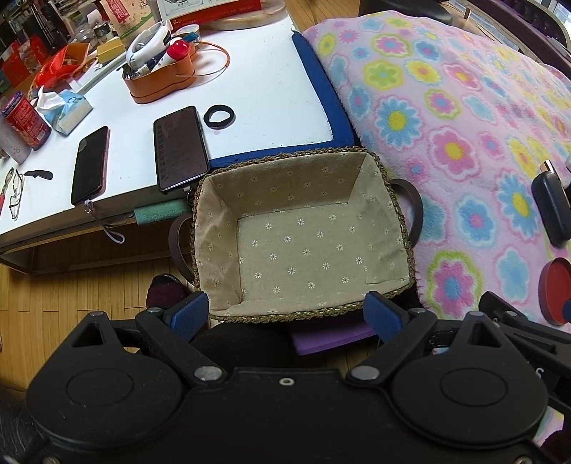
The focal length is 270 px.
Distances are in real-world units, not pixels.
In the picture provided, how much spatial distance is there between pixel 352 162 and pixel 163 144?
27.5cm

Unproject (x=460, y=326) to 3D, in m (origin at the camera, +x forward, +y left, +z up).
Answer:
(0.077, -0.063, -0.034)

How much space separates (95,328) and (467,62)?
22.38 inches

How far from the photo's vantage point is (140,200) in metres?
0.374

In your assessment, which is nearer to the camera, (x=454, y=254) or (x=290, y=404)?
(x=290, y=404)

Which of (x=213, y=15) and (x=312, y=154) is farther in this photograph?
(x=213, y=15)

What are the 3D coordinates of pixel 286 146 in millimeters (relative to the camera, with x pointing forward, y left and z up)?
(357, 2, 119)

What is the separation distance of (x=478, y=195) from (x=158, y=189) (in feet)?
1.279

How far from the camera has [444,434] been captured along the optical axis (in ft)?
0.113

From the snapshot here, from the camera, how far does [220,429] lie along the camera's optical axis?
1.63 inches

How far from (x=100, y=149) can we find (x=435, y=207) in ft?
1.710

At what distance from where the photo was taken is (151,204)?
387 millimetres

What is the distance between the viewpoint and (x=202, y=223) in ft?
1.007

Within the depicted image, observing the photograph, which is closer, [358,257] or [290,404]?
[290,404]

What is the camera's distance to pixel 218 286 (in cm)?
29.5

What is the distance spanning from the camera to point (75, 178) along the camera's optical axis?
350 millimetres

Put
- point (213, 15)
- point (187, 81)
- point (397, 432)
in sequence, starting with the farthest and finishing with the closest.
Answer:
point (213, 15) > point (187, 81) > point (397, 432)

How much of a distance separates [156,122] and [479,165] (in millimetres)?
470

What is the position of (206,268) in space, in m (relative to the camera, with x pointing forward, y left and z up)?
(0.287, 0.091, -0.040)

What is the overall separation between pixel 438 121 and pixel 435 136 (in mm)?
25

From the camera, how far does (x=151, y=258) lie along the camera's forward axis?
0.595m

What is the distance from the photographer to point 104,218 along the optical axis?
1.291 ft

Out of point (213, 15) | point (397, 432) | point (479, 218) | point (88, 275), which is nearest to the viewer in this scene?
point (397, 432)
